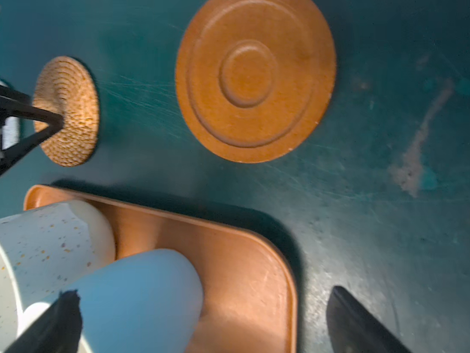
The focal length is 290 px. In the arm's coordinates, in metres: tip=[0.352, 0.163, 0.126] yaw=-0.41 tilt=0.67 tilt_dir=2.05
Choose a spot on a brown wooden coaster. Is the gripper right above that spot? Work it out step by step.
Brown wooden coaster: at (256, 71)
Where the gripper would land: (285, 212)
Gap right in the image ≈ -0.019 m
Gap up in the image ≈ 0.087 m
Image right, in the arm's axes = (cos(yaw), sin(yaw)) = (cos(-0.41), sin(-0.41)) = (0.917, -0.399)
Image up, in the arm's axes = (-sin(yaw), cos(yaw)) = (0.399, 0.917)
Move = gap right × image right + gap up × image up = -0.019 × (0.917, -0.399) + 0.087 × (0.399, 0.917) = (0.017, 0.087) m
New position = tip + move = (0.352, 0.163) + (0.017, 0.087) = (0.369, 0.250) m
Distance to move = √(0.017² + 0.087²) = 0.089 m
Lined up (within 0.02 m)? 0.089 ≥ 0.02, so no
